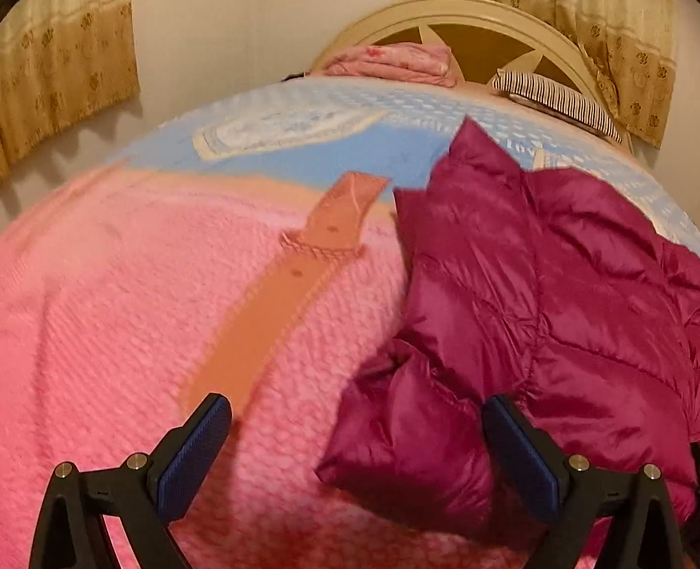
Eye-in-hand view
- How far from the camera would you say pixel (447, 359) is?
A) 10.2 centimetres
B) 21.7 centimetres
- A
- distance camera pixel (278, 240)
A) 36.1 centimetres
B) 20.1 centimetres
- B
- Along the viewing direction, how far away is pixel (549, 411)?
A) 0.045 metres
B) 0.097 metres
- B
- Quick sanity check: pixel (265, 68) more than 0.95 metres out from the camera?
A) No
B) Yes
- B
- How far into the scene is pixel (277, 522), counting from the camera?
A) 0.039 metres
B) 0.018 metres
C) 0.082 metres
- C
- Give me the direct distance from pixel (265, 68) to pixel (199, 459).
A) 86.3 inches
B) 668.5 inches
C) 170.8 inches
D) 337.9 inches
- A
